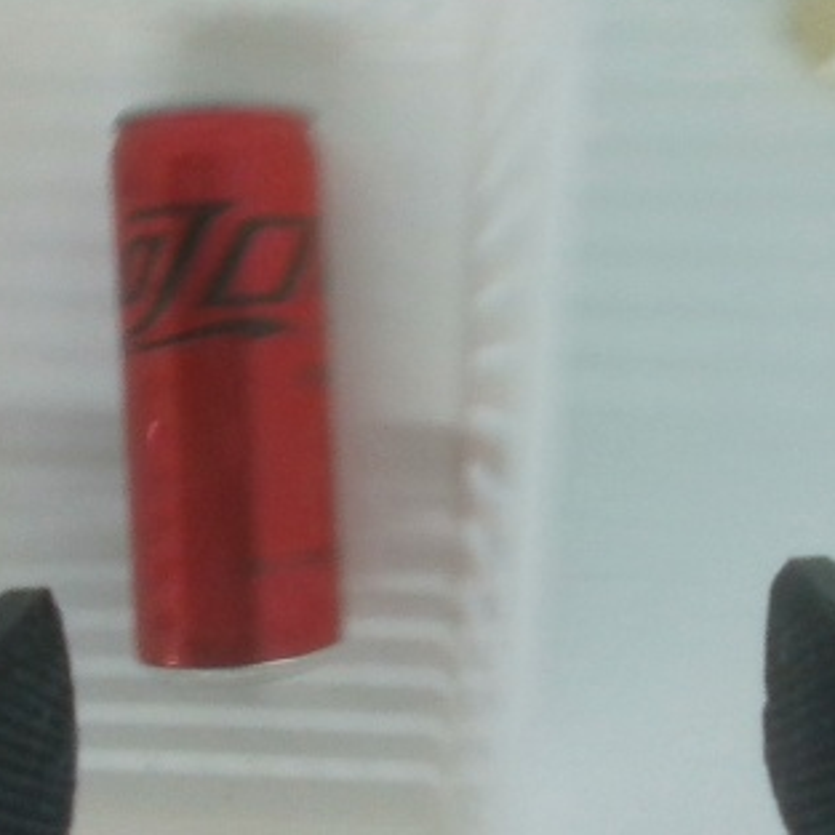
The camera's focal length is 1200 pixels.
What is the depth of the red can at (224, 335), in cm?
27.2
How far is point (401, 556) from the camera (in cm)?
33.9
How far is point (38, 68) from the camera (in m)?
0.33
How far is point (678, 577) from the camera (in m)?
0.34
